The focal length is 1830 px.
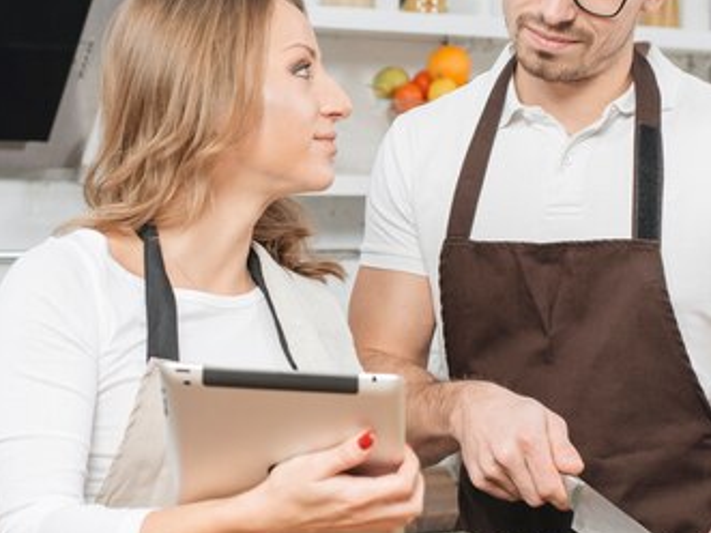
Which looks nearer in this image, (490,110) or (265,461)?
(265,461)

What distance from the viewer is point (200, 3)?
2125mm

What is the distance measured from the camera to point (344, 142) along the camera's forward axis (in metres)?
4.12

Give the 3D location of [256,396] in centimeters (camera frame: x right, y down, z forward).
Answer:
(-9, 12, 164)

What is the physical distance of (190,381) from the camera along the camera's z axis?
5.37 ft

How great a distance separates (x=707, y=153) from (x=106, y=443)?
0.98 meters

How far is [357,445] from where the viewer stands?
1.71 meters

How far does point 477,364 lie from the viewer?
2.58m

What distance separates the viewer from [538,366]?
2.53m

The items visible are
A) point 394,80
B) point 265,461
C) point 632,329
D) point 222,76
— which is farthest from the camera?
point 394,80

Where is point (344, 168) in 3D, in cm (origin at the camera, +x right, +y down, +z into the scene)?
(-2, -22, 410)

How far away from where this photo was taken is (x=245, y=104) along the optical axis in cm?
210

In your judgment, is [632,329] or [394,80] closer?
[632,329]

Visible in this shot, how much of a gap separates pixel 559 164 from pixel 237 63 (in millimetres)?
638

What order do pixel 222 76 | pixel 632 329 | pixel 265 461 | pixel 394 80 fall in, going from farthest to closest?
pixel 394 80, pixel 632 329, pixel 222 76, pixel 265 461

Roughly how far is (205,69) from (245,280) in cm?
28

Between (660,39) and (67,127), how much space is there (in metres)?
1.40

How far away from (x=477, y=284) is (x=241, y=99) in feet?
1.92

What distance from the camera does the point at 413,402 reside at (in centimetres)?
240

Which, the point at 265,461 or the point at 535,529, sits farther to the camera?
the point at 535,529

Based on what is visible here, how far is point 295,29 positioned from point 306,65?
0.15 ft

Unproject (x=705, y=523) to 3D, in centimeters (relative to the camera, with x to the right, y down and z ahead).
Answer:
(47, 35, 249)

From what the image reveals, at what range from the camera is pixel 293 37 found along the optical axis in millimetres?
2147
